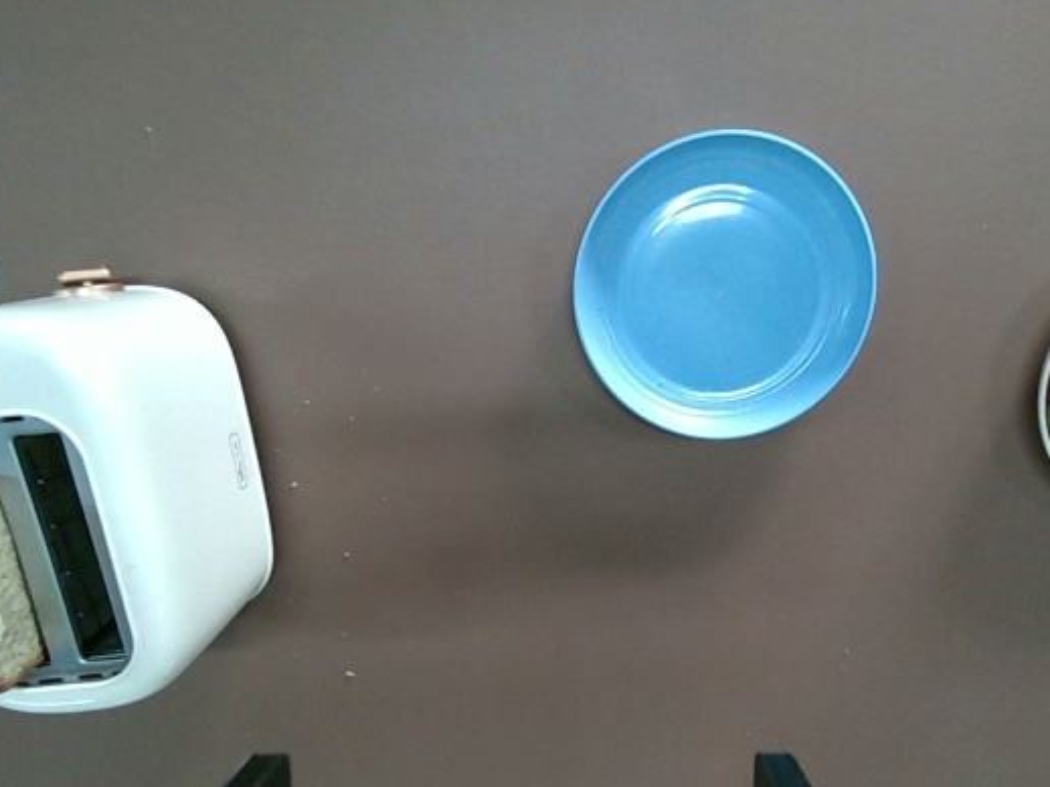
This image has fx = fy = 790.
Input: Pushing it toward the image centre, which direction does the white two-slot toaster go: left or right?
Output: right
Input: If a pan meant to centre the white two-slot toaster went the right way but far too far, which edge of the view would the white two-slot toaster drift toward, right or left?
Output: right
